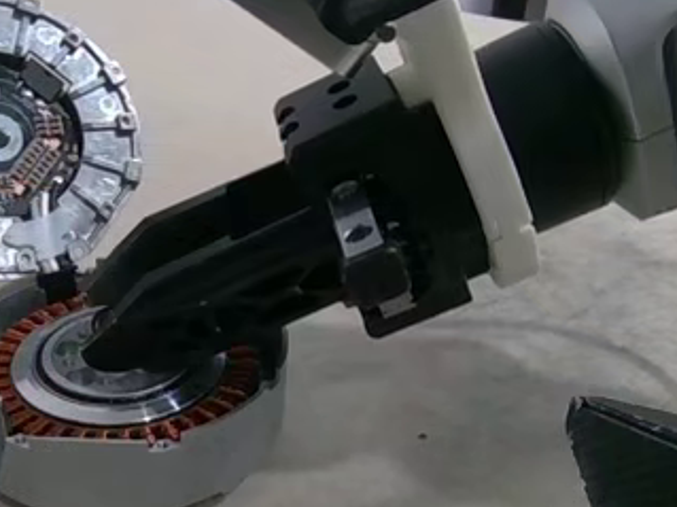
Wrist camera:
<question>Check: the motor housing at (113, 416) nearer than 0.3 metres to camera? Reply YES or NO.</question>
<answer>YES</answer>
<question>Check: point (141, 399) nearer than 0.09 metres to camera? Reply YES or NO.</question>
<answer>NO</answer>
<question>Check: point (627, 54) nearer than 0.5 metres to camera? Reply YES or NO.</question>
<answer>YES</answer>
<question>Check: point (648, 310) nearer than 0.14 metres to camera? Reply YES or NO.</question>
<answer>NO</answer>
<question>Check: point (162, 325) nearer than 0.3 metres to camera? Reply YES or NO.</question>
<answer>YES</answer>
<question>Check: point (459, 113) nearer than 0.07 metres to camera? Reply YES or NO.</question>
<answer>NO</answer>
